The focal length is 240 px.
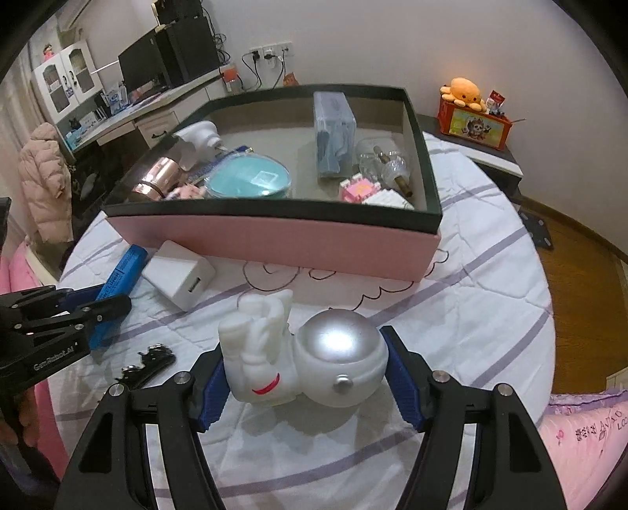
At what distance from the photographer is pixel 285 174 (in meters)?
0.17

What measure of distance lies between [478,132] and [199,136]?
3.572 feet

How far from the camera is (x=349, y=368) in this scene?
0.271 feet

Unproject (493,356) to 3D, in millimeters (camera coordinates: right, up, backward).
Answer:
(113, -54, -109)

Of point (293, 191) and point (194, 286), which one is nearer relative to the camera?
point (194, 286)

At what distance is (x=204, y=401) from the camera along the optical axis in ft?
0.21

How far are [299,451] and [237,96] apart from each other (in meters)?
0.39

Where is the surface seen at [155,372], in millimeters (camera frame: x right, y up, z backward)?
(-106, -71, -131)

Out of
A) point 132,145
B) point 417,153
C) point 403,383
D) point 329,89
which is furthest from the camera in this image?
point 132,145

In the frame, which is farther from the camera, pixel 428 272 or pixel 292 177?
pixel 292 177

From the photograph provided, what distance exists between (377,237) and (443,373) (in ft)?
0.25

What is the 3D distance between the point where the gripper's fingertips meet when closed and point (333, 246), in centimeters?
5.2

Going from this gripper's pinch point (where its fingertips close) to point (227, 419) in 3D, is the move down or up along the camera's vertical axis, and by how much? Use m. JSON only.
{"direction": "down", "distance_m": 0.049}

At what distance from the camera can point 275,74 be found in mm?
973

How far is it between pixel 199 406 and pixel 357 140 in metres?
0.28

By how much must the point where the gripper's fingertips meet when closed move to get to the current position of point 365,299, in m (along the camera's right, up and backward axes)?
(0.033, 0.018, -0.015)

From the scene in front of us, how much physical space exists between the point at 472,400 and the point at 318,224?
10.8cm

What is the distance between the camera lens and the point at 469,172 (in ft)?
0.66

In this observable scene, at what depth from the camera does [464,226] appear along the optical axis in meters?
0.16

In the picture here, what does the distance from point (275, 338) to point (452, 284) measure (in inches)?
4.67

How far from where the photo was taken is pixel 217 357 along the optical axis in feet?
0.29

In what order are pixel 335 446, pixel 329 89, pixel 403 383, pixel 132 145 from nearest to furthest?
pixel 403 383, pixel 335 446, pixel 329 89, pixel 132 145

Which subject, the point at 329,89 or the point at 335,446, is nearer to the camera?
the point at 335,446

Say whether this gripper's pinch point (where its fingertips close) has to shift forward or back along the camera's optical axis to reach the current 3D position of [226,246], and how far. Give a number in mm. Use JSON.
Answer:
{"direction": "forward", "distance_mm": 35}

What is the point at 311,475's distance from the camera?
9.1cm

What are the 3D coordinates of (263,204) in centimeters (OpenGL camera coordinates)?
(-2.4, 3.4, -12.5)

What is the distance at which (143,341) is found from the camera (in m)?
0.15
